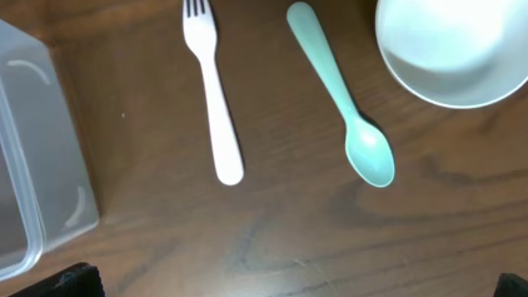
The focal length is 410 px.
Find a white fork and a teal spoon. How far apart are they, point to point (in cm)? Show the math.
White fork: at (199, 21), depth ≈ 32.4 cm
Teal spoon: at (368, 153), depth ≈ 31.7 cm
Offset across the image ≈ 17.0 cm
Depth offset = 32.4 - 31.7 = 0.7 cm
Total distance = sqrt(offset across the image^2 + depth offset^2) = sqrt(17.0^2 + 0.7^2) = 17.0 cm
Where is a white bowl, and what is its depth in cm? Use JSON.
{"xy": [463, 9], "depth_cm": 32.0}
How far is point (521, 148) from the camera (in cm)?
32.1
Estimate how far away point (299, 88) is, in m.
0.328
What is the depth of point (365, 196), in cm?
32.6
